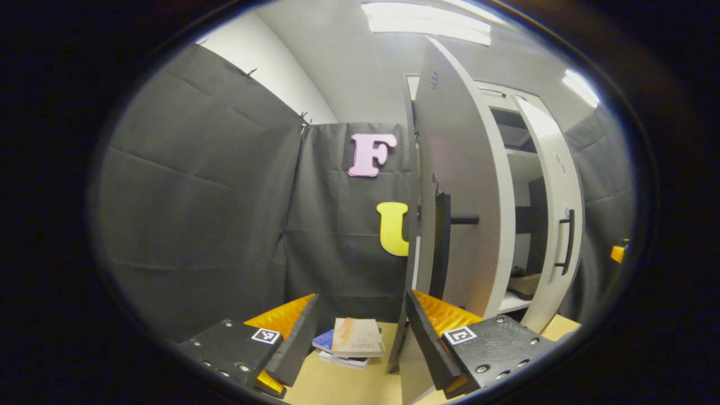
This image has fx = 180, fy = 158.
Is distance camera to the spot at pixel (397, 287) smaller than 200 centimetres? Yes.
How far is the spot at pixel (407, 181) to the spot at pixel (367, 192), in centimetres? About 26.3 centimetres.
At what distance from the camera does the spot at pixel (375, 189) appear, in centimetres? About 109.9 centimetres.
